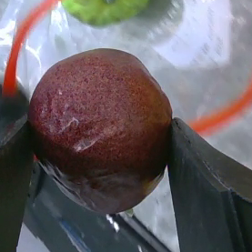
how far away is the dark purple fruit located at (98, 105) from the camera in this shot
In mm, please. 121 millimeters.
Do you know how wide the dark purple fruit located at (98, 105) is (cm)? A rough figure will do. 5 centimeters.
